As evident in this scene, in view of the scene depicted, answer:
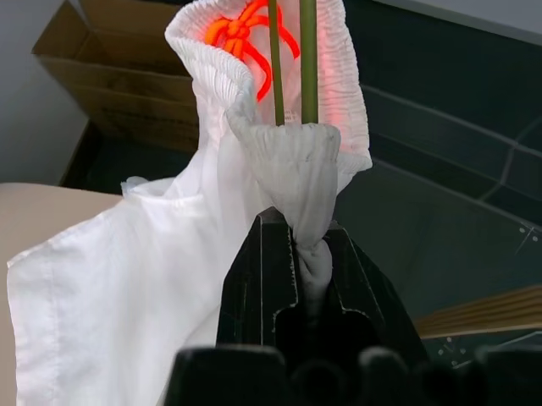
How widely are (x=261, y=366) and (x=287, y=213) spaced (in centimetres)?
3.1

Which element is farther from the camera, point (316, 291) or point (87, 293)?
point (87, 293)

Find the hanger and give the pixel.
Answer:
[309,63]

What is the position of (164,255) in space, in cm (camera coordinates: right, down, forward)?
(-8.5, 4.4, 27.3)

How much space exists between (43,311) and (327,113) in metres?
0.263

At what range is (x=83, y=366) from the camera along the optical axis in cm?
23.9

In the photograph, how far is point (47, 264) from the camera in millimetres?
273

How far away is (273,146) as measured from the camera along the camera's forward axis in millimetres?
69

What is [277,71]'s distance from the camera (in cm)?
13.0

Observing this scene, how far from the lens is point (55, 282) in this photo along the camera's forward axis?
0.266 meters

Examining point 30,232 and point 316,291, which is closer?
point 316,291

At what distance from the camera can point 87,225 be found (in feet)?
0.946

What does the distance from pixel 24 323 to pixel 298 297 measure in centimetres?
28.3

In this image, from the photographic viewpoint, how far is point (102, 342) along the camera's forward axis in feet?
0.806

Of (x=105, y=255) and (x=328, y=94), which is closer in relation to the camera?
(x=328, y=94)

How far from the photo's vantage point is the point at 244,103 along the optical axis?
3.70 inches

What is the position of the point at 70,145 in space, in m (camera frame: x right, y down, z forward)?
(-0.595, -0.169, 0.997)

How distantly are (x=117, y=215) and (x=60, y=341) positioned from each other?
105 millimetres
